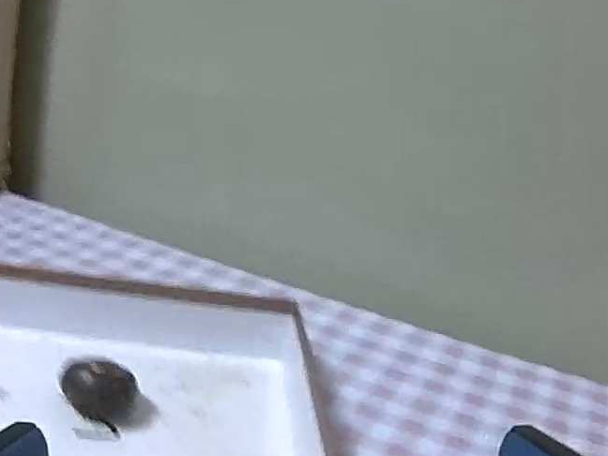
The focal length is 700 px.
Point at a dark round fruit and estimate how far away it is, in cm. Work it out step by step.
Pixel: (101, 388)
Endpoints: (59, 379), (136, 399)
Size in the image = √((136 - 59)² + (399 - 379)²) = 80 px
Real size ≈ 4.3 cm
Depth = focal length × real size / size in the image = 700 × 4.3 / 80 = 37.6 cm
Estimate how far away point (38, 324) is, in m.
0.44
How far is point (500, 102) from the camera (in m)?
0.52
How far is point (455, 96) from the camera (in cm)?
53.7
